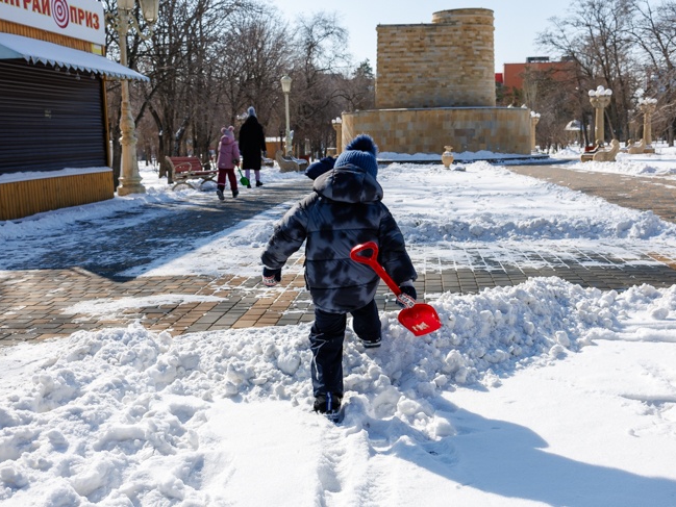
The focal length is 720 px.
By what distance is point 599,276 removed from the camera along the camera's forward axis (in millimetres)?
6689

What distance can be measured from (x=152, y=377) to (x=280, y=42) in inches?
1475

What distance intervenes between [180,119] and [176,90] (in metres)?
5.88

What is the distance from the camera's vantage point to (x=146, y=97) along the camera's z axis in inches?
1049

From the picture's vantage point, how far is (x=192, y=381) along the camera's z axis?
4.11 metres

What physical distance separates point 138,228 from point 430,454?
8.96 metres

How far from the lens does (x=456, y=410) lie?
3.77 m

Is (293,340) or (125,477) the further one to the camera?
(293,340)

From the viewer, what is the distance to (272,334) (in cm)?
481

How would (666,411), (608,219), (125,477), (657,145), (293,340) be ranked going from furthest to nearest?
(657,145) > (608,219) > (293,340) > (666,411) > (125,477)

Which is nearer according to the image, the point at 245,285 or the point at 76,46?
the point at 245,285

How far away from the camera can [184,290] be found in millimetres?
6654

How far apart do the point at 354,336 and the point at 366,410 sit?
2.37 ft

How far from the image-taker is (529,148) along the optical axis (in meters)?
37.0

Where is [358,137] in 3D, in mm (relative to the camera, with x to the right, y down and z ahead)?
(113, -623, 3897)

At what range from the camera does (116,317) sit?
18.9 feet

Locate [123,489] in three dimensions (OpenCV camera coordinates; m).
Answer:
(-0.84, 0.93, 2.86)

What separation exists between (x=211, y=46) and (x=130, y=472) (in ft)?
95.1

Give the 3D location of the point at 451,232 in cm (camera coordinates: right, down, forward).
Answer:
(151, -28, 960)

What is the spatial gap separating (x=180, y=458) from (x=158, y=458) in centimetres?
9

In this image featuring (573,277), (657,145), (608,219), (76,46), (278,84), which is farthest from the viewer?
(657,145)

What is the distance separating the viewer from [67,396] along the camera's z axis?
3.75 metres
